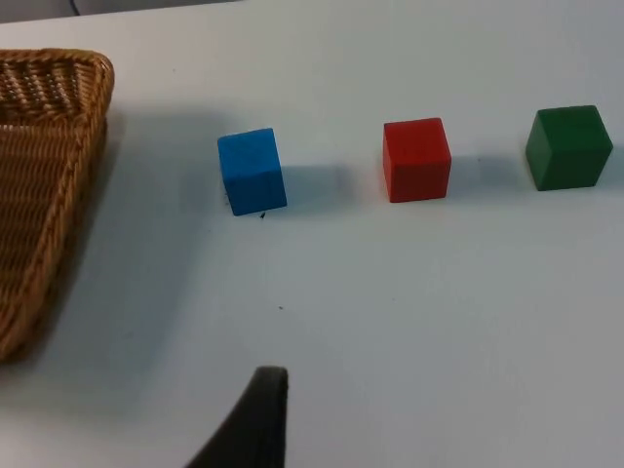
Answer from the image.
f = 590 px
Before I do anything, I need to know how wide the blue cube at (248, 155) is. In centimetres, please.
approx. 4.7 cm
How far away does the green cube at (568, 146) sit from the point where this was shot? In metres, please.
approx. 0.466 m
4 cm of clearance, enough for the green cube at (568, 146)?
nope
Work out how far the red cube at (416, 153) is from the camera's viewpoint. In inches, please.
approx. 18.8 in
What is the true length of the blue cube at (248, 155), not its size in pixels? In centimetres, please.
approx. 6.8 cm
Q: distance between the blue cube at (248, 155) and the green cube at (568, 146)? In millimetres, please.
approx. 254 mm
